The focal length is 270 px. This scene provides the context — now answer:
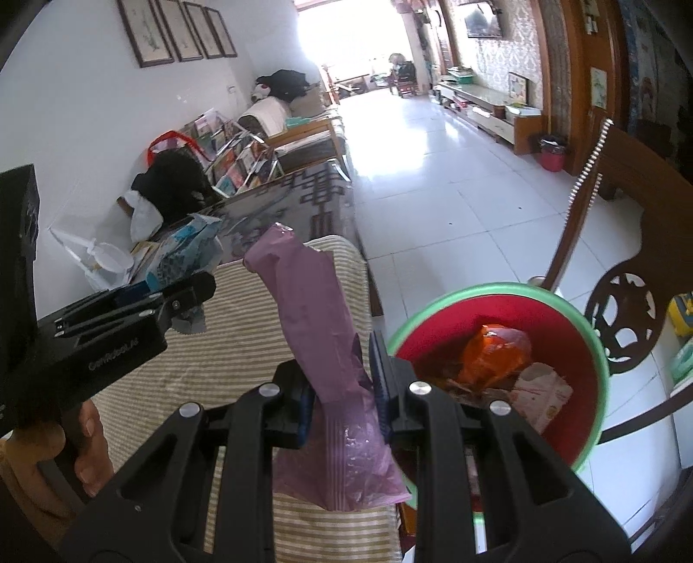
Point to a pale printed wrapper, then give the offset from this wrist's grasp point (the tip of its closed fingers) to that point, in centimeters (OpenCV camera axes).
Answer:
(542, 394), offset (22.2, 10.2, 8.5)

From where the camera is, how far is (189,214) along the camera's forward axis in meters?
0.934

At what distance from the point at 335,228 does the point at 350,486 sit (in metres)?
0.445

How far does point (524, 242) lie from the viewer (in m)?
1.230

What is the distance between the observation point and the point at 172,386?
0.345 metres

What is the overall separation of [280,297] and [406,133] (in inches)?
122.37

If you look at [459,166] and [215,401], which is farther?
[459,166]

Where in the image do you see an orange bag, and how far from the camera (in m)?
[494,351], 0.276 m

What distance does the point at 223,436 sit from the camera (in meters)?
0.064

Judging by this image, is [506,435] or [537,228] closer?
[506,435]

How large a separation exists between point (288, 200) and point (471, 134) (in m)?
2.553

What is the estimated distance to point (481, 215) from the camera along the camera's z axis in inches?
57.57

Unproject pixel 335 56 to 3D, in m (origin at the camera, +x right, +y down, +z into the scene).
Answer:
(-0.168, -4.073, 3.834)

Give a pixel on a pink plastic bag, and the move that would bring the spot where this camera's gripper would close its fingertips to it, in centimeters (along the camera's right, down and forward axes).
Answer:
[316, 329], offset (-1.1, -1.5, -3.3)

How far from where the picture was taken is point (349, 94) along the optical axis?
475.7cm

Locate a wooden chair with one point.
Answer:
(664, 245)

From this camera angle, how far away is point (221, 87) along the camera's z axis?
5.949ft

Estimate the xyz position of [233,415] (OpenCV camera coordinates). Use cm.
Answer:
(-3.2, 4.2, 6.5)

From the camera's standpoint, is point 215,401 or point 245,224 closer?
point 215,401

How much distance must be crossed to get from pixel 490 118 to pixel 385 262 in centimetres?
193.7

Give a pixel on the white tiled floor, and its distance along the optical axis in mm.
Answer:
(433,186), 1810 mm

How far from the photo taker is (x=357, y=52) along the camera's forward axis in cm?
373.6
